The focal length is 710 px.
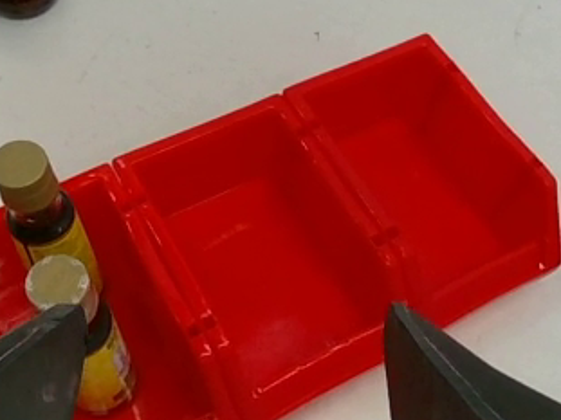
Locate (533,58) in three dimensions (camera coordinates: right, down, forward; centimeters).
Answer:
(21.4, -12.8, 60.9)

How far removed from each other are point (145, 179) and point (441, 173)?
0.730 ft

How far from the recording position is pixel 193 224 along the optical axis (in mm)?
499

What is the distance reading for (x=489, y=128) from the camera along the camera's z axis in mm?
474

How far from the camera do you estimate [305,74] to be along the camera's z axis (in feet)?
1.904

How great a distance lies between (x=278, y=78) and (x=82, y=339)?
44.7 centimetres

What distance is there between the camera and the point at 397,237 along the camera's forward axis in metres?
0.419

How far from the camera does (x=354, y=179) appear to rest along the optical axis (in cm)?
43.7

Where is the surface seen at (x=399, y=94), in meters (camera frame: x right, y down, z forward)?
(0.087, -0.084, 0.524)

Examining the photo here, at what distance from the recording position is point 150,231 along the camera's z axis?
1.343ft

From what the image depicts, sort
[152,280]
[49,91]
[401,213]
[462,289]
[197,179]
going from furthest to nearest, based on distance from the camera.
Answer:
[49,91]
[401,213]
[197,179]
[462,289]
[152,280]

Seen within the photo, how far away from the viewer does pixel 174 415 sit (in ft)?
1.400

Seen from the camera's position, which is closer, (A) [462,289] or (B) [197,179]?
(A) [462,289]

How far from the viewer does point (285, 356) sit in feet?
1.492

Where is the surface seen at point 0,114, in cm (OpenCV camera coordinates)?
(-21.4, -7.3, 53.8)

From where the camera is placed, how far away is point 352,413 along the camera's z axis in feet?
1.453

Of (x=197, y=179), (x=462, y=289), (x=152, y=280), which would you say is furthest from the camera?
(x=197, y=179)

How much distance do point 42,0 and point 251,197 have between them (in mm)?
250

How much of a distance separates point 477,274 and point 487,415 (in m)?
0.375

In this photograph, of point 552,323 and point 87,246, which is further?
point 552,323

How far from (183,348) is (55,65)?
11.36 inches

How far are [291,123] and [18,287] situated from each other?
8.16 inches

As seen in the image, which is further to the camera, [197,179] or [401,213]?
[401,213]
